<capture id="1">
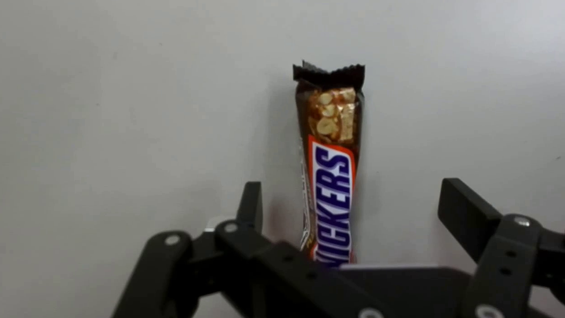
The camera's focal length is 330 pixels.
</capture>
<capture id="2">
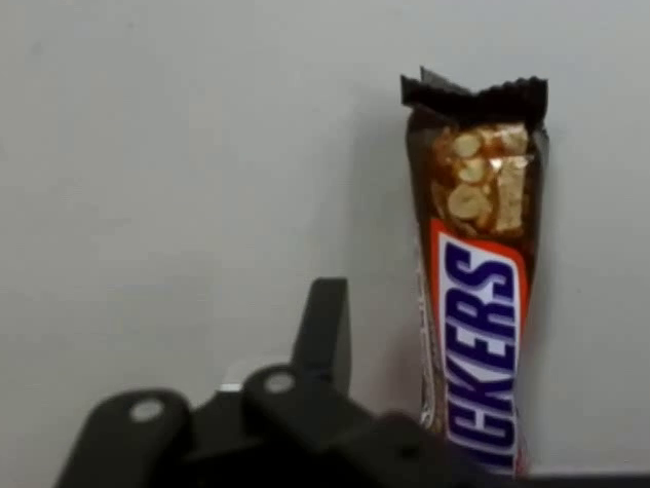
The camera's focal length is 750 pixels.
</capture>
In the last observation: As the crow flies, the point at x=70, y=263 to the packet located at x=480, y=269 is 10 cm.
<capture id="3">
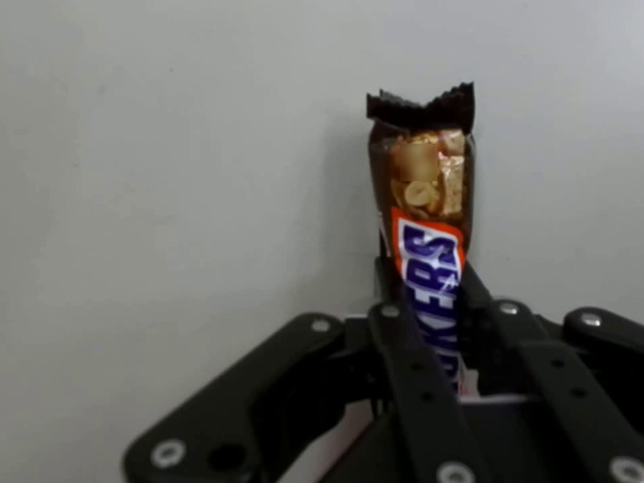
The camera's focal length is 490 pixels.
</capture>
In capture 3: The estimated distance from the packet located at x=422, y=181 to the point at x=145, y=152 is 9 cm.
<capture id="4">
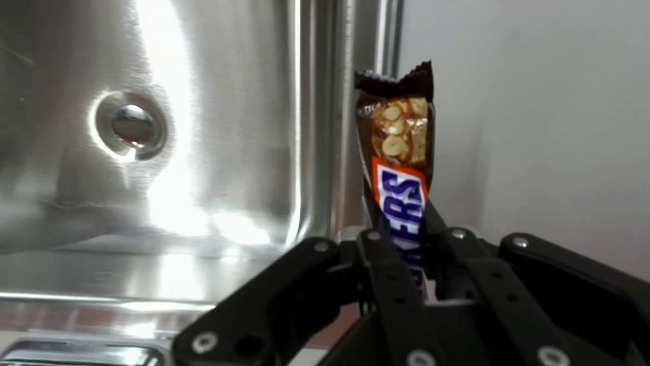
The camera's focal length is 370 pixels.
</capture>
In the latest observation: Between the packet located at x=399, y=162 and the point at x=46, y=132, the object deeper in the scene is the point at x=46, y=132.
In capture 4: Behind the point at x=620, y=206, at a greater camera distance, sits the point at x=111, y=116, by 11 cm.
